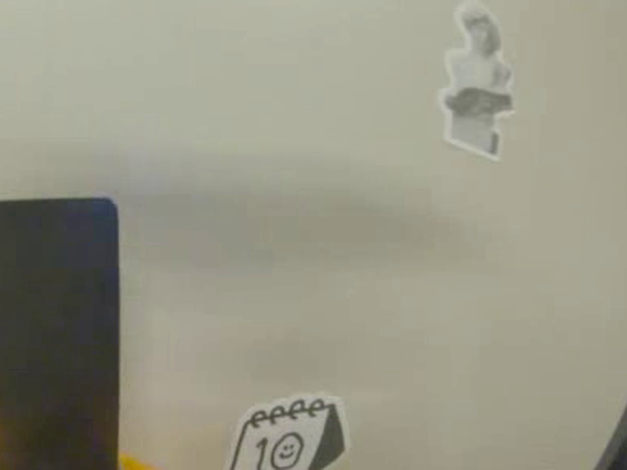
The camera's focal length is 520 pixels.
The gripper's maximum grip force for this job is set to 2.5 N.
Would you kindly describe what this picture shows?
It shows a plain pale surface with a grey statue-like sticker at the upper right, a calendar sticker with a smiley face at the bottom, and a dark rectangular shape on the left.
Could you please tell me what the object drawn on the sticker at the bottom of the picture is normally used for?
It is normally used for keeping track of dates.
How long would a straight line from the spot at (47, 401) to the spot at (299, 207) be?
It comes to 92 millimeters.
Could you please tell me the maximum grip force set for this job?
2.5 N
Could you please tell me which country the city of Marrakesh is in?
Marrakesh is in Morocco.
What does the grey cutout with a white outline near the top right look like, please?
A sticker of a classical bust
